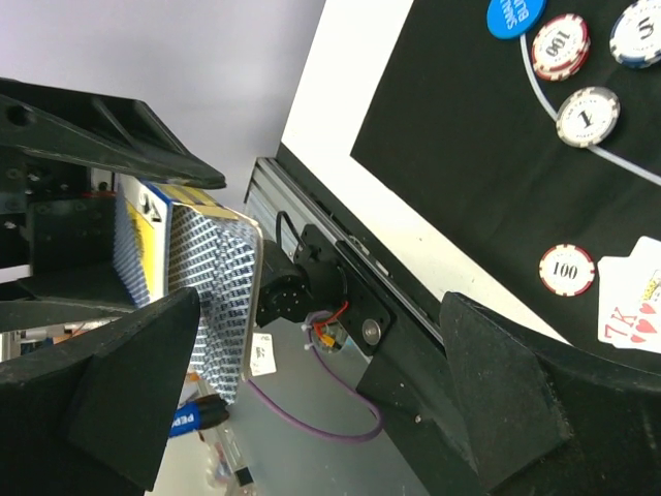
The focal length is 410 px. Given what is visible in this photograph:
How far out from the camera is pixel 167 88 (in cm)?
56.1

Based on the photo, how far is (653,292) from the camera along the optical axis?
271mm

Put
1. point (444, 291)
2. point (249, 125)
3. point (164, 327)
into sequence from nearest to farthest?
point (164, 327) < point (444, 291) < point (249, 125)

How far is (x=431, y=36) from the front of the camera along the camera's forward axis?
41.4 centimetres

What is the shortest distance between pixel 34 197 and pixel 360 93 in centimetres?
38.7

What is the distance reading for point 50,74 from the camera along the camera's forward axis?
48.2cm

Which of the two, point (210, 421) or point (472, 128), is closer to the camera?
point (472, 128)

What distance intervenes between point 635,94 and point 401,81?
22.9 centimetres

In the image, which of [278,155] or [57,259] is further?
[278,155]

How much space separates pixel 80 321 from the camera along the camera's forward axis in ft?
0.657

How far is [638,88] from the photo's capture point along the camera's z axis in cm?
27.6

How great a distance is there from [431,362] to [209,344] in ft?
1.055

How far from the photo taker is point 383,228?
475 millimetres

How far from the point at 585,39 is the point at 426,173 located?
172mm

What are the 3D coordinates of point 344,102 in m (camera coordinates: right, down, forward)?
(0.021, -0.185, 0.524)

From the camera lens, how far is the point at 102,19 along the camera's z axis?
478 mm

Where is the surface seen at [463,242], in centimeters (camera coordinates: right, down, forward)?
(12.9, -0.4, 38.9)

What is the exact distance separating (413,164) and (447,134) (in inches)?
1.94

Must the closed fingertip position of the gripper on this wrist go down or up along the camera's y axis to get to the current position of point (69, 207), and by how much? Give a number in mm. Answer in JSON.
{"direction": "up", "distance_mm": 39}

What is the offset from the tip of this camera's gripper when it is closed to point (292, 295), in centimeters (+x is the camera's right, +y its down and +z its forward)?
(-3.5, 3.3, 28.9)

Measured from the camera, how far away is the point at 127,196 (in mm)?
192

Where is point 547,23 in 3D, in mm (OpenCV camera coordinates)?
(176, -179, 322)

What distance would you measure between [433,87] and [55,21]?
0.430 m

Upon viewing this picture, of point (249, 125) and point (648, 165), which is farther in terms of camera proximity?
point (249, 125)

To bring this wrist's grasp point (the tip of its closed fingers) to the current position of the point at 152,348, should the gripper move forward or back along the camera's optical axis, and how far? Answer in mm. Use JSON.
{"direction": "back", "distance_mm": 42}

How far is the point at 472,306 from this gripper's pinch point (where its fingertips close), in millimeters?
54

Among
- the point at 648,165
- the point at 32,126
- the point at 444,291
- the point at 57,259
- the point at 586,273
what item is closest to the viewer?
the point at 32,126
